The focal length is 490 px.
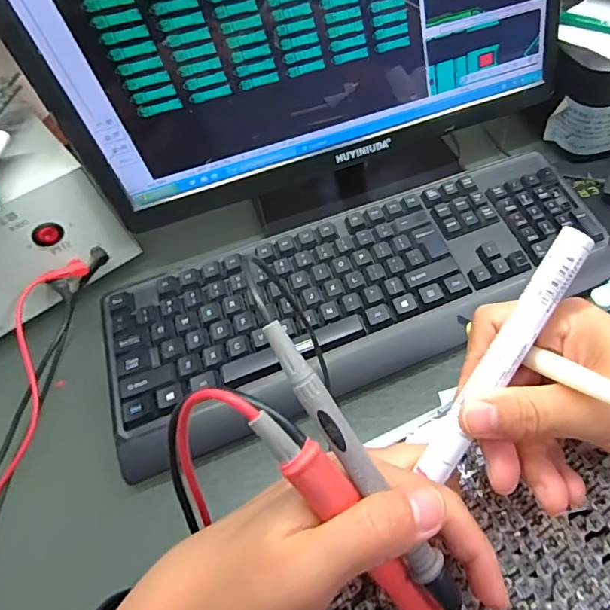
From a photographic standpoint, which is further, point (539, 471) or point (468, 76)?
point (468, 76)

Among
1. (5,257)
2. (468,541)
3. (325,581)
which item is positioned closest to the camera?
(325,581)

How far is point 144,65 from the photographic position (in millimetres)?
379

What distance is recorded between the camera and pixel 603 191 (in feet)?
1.448

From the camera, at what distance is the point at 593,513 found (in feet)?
0.750

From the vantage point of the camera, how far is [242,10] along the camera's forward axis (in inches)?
14.22

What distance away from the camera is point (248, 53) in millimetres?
383

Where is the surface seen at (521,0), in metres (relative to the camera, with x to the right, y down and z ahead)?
(0.197, -0.281, 0.388)

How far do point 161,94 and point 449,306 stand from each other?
28.2 cm

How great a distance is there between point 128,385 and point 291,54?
0.942 ft

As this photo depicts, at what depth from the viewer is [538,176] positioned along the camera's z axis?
435 millimetres

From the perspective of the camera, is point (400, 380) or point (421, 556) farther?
point (400, 380)

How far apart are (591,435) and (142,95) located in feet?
1.250

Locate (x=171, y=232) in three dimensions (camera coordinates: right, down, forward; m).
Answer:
(-0.131, -0.081, 0.545)

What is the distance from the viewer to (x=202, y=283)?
44.5cm

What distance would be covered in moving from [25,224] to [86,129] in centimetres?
9.9

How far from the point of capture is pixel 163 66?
1.260 feet

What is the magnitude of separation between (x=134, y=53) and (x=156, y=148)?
0.285 meters

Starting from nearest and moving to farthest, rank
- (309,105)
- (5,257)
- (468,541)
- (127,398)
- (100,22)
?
(468,541), (100,22), (127,398), (5,257), (309,105)

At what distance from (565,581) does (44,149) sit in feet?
1.602

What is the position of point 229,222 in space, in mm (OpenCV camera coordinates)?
(-75, -94, 555)

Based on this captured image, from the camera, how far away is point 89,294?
1.665 feet

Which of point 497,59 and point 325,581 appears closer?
point 325,581
